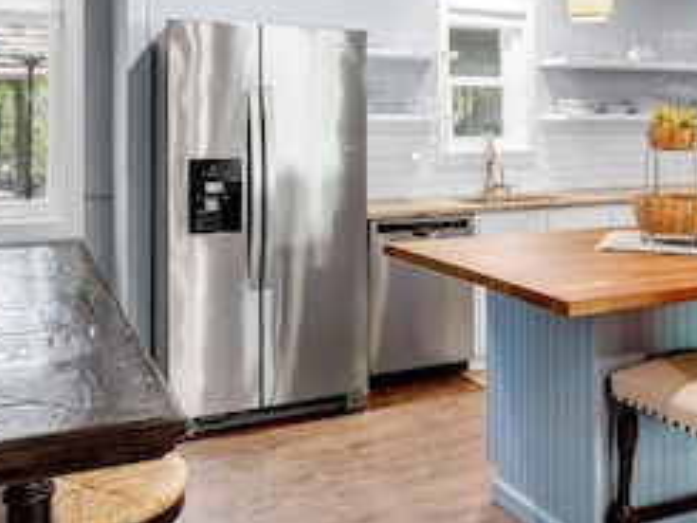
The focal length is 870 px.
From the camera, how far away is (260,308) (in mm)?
4112

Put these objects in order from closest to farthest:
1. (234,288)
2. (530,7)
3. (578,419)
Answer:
(578,419) → (234,288) → (530,7)

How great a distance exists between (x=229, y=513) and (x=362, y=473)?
566mm

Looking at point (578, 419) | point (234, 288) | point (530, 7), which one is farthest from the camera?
point (530, 7)

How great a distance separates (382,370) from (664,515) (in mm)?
2145

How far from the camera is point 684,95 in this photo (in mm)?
5896

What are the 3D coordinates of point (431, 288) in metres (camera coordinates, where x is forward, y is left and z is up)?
(4.62, -0.45, -0.12)

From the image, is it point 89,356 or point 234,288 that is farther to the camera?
point 234,288

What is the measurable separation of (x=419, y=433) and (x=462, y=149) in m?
1.99

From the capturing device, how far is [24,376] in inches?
62.5

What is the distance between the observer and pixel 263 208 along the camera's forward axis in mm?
4035

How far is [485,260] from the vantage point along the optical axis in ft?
8.83

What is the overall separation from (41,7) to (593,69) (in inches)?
133

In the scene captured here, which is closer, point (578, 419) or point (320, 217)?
point (578, 419)

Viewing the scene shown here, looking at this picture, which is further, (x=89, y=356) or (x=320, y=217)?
(x=320, y=217)

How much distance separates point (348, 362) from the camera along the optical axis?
4.27 metres

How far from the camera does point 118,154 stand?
4.31 meters

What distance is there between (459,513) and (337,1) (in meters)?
2.92

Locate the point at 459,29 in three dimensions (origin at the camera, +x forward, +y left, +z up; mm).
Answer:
(5271, -707, 1468)

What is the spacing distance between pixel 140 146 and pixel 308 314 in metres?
1.14

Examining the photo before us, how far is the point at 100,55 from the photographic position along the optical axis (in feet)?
14.4

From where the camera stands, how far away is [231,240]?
158 inches

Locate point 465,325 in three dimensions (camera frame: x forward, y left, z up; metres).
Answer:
(4.76, -0.65, -0.33)
